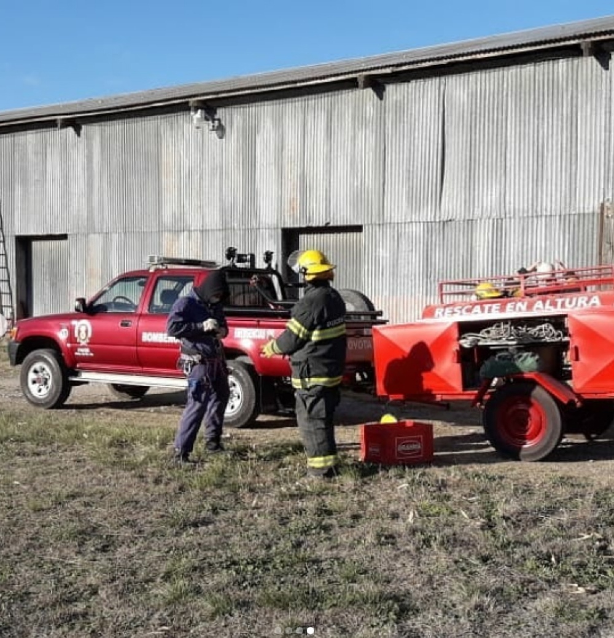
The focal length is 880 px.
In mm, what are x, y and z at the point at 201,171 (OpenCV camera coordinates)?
(-2276, -3191, 19094)

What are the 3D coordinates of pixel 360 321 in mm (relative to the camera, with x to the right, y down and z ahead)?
(603, 31, 10039)

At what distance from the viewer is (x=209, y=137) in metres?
19.0

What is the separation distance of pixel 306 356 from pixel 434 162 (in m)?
9.72

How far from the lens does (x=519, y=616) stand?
4.28 meters

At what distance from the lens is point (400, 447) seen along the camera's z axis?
7.59 metres

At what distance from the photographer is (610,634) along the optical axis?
4094 millimetres

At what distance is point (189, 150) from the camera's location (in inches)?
758

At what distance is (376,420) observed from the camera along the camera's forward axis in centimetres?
1086

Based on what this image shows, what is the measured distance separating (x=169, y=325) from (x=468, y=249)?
29.7ft

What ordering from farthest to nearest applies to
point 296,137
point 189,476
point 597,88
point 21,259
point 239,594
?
point 21,259, point 296,137, point 597,88, point 189,476, point 239,594

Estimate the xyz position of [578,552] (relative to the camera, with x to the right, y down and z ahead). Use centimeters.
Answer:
(160, 138, 520)

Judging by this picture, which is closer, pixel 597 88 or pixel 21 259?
pixel 597 88

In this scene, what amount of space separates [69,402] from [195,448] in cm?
461

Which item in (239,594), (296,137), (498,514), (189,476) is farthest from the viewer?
(296,137)

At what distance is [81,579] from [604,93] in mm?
12368

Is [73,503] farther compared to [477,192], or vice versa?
[477,192]

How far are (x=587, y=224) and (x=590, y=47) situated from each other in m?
2.82

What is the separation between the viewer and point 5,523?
5.86 m

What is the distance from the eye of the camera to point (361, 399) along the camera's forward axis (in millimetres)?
12625

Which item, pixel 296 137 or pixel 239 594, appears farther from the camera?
pixel 296 137

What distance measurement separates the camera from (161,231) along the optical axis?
65.2 feet

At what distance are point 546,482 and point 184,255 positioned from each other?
13527mm
